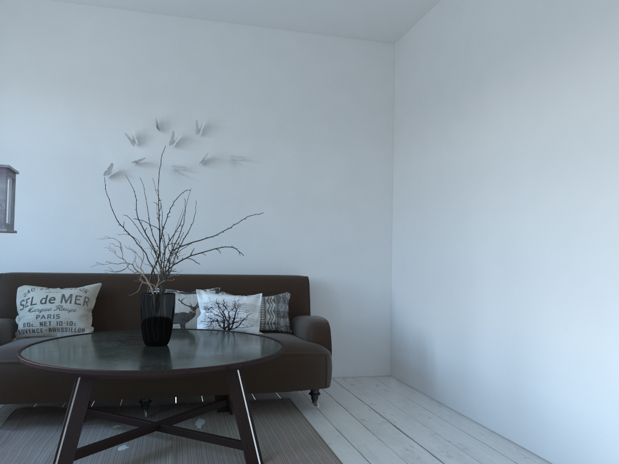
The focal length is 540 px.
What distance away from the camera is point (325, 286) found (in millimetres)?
4358

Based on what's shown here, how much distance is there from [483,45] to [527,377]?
195cm

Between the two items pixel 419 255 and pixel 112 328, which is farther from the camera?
pixel 419 255

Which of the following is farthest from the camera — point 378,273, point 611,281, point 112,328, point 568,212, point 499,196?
point 378,273

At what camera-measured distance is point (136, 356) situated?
8.07 ft

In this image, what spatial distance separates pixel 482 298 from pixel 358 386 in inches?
52.2

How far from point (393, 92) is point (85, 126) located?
2.48m

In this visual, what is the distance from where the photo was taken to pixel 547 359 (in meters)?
2.63

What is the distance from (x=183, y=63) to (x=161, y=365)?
267 centimetres

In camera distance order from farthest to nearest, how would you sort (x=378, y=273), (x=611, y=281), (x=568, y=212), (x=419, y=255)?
(x=378, y=273) > (x=419, y=255) > (x=568, y=212) > (x=611, y=281)

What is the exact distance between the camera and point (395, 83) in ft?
14.9

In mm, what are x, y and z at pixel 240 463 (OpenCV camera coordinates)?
(-322, 1034, 2496)

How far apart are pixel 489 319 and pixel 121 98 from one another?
3.02 m

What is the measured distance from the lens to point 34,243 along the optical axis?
3.83 meters

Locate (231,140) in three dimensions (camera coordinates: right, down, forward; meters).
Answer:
(-0.61, -0.79, 4.20)

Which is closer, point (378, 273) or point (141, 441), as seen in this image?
point (141, 441)

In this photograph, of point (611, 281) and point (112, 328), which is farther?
point (112, 328)

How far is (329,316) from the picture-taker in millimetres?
4360

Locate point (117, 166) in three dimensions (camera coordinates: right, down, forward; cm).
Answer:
(-143, -56, 398)

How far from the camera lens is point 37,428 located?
2922mm

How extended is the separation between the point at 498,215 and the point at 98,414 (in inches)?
98.4

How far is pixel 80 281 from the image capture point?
367cm

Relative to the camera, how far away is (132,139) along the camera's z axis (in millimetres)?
4006
